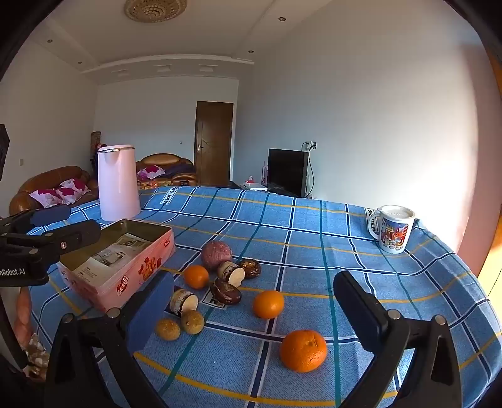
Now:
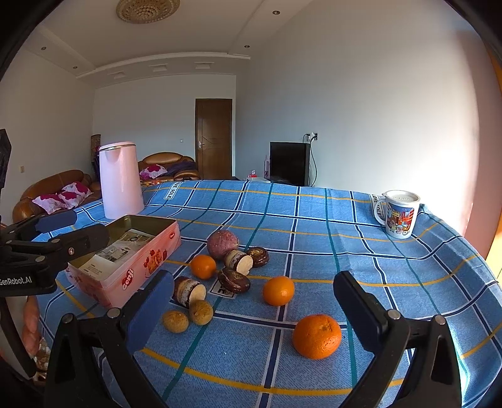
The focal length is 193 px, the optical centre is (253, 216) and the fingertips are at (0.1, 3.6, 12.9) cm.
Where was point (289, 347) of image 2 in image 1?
[276, 359]
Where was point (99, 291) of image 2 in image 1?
[94, 296]
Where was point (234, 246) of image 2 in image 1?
[227, 258]
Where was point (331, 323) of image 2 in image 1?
[317, 339]
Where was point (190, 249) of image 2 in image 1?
[185, 257]
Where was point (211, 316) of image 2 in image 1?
[203, 326]
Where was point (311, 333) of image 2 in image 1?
[297, 348]
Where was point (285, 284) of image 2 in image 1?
[274, 298]
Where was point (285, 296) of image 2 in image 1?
[274, 309]
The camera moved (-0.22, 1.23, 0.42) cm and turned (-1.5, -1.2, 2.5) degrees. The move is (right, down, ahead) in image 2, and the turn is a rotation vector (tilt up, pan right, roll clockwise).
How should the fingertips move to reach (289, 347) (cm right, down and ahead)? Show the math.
In image 1: (276, 359)
Lens distortion: too large to triangulate
Estimated depth ~ 15.6 cm
Right of the camera ~ 3.5 cm
Down from the camera ~ 12.9 cm
Offset = (right, down, depth) - fingertips = (3.5, 12.9, 15.6) - (0.1, 3.6, 12.9) = (3.4, 9.3, 2.7) cm
Between the fingers? no
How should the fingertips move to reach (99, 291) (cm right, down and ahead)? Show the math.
In image 1: (94, 296)
Lens distortion: too large to triangulate
Estimated depth ~ 16.4 cm
Right of the camera ~ -18.6 cm
Down from the camera ~ 9.1 cm
Offset = (right, down, depth) - fingertips = (-18.6, 9.1, 16.4) - (0.1, 3.6, 12.9) = (-18.7, 5.5, 3.5) cm
Between the fingers? no
